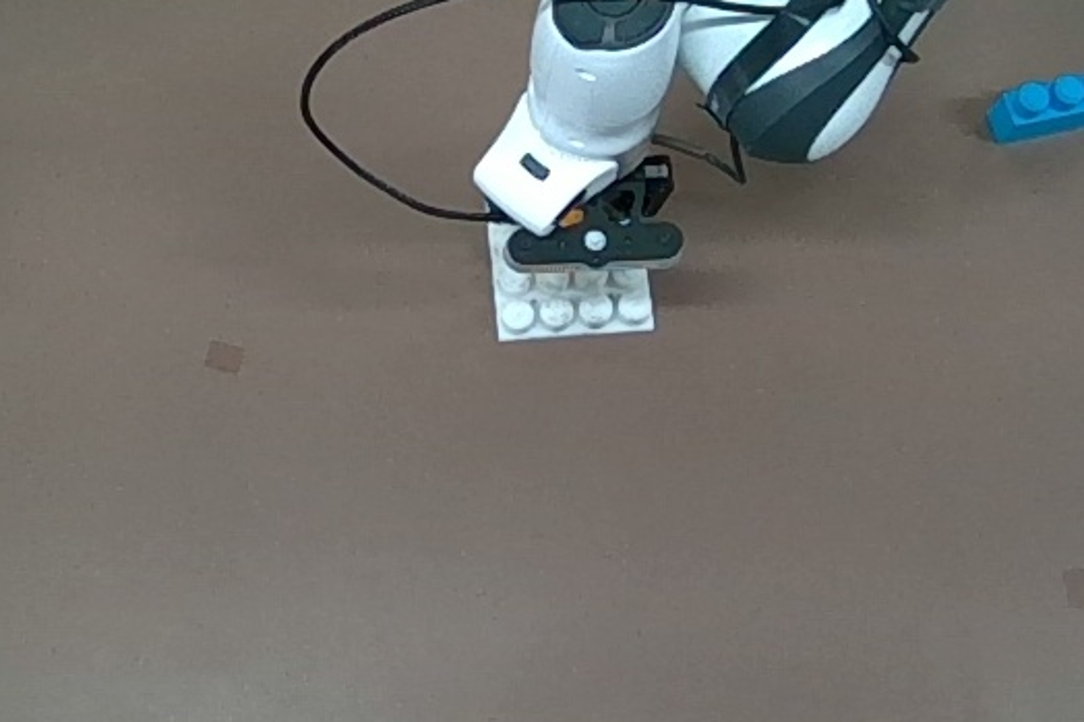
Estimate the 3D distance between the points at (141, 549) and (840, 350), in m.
0.588
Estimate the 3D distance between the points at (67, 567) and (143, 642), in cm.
8.5
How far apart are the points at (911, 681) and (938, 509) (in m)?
0.136
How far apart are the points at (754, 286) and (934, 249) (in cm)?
15.7
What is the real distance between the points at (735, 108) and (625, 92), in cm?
7.1
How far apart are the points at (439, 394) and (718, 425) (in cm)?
22.7
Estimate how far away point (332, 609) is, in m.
1.044
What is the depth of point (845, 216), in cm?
115.0
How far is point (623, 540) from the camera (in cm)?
106.1
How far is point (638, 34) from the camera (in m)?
0.751
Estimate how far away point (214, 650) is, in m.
1.034
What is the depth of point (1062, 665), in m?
1.026
